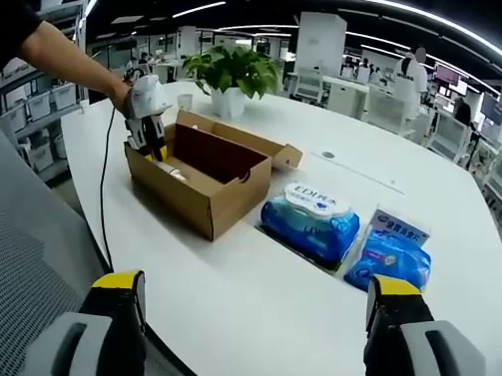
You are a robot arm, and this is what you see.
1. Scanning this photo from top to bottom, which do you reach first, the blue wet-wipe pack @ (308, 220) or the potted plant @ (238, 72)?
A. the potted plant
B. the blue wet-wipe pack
A. the potted plant
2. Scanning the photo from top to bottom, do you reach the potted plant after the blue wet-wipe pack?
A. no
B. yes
A. no
